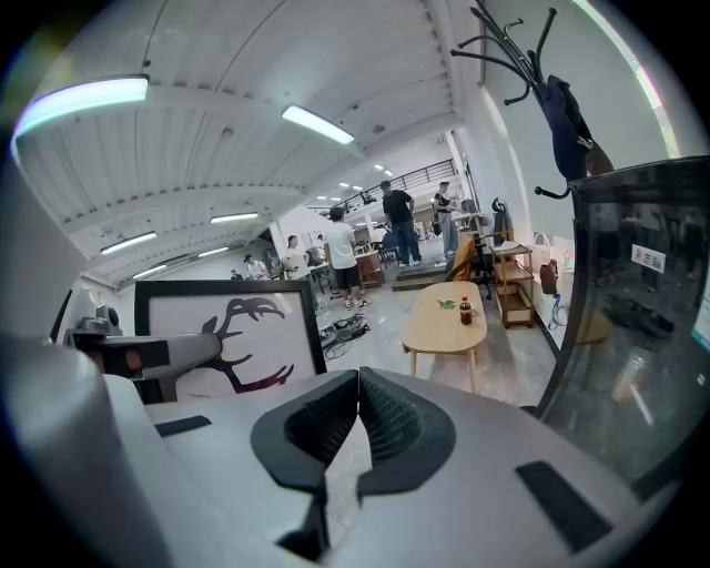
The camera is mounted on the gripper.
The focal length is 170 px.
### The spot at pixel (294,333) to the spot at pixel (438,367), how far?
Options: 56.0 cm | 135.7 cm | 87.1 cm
135.7 cm

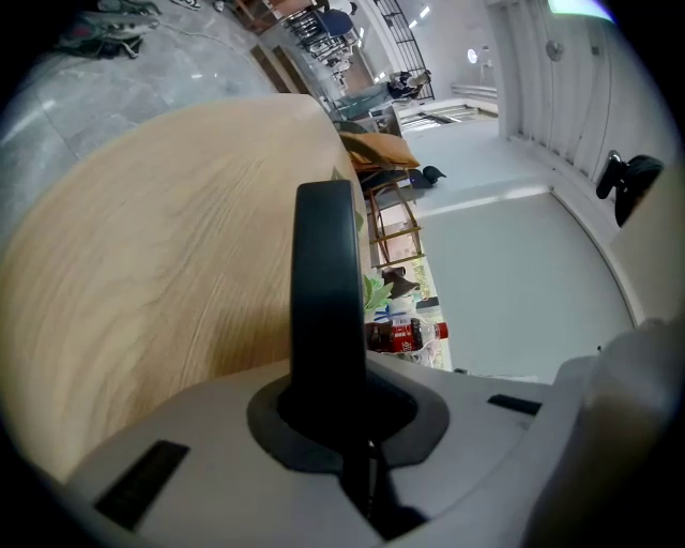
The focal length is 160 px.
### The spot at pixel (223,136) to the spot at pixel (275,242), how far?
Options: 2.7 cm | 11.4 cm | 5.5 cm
11.4 cm

